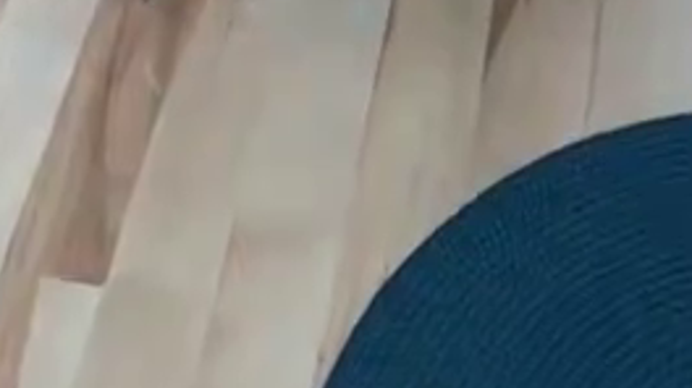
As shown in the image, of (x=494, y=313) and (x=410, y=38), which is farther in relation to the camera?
(x=410, y=38)

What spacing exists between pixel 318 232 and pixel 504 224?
0.076 meters

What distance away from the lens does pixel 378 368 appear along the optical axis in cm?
32.0

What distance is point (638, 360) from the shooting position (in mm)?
317

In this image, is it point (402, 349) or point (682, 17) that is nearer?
point (402, 349)

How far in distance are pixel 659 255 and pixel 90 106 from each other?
253mm

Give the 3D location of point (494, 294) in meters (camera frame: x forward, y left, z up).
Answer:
(0.333, -0.058, -0.040)

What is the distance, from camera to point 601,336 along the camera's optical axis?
322 mm

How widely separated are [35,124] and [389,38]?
0.541 ft

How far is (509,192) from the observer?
0.356 meters

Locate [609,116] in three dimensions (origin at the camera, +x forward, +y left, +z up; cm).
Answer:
(37.5, -11.3, 3.2)

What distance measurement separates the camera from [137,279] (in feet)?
1.127

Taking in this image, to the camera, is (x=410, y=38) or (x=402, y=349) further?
(x=410, y=38)

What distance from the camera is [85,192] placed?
36.5 cm

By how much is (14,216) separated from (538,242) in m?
0.220

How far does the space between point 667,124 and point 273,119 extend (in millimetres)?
168

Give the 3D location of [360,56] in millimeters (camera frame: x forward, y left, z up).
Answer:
(395, -6, 61)

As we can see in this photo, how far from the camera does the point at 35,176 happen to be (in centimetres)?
37.0

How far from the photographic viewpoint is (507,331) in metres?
0.325

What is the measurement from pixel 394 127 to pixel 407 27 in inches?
2.15

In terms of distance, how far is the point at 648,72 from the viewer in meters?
0.385
